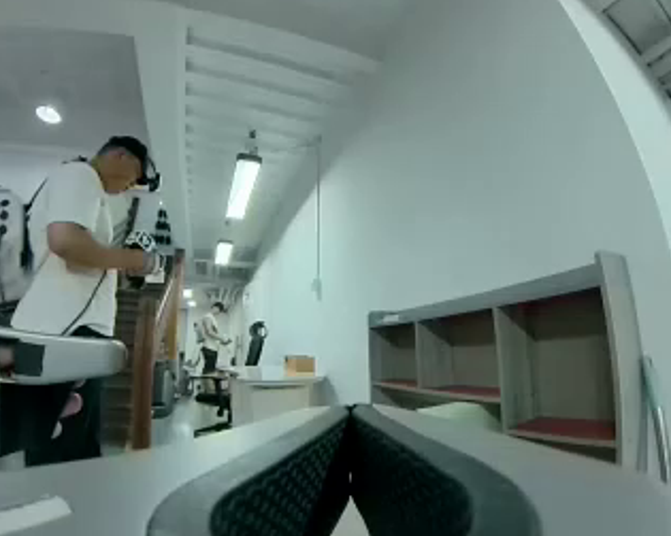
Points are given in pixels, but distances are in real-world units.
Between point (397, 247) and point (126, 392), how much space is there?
2650 millimetres

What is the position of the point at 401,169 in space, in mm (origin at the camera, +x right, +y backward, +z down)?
(288, -1343, -434)

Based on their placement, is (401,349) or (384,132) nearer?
(401,349)

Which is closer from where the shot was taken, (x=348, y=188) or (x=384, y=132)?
(x=384, y=132)

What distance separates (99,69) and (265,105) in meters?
1.313

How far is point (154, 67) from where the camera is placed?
5.155 ft

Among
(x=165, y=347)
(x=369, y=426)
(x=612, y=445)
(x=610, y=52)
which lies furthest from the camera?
(x=165, y=347)

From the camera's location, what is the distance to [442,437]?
3.33 inches

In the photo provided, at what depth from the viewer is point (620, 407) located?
15.05 inches

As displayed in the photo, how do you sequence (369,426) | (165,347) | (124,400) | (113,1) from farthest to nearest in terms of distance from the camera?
(165,347), (124,400), (113,1), (369,426)

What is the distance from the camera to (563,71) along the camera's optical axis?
621mm

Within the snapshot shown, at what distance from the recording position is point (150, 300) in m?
2.572

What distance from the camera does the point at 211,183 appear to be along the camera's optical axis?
330.2cm

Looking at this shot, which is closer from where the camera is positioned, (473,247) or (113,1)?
(473,247)

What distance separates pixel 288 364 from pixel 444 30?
198.1 centimetres

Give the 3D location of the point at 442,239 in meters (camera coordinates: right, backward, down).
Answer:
(0.367, -1.065, -0.098)

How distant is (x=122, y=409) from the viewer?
7.915ft

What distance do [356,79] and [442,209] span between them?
137.8 centimetres

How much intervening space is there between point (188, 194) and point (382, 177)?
2806 mm

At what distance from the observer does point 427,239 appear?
3.763 ft

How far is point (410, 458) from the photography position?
0.079m

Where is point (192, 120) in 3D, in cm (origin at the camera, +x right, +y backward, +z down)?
(-116.0, -232.5, -118.0)

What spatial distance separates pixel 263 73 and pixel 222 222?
2565 mm
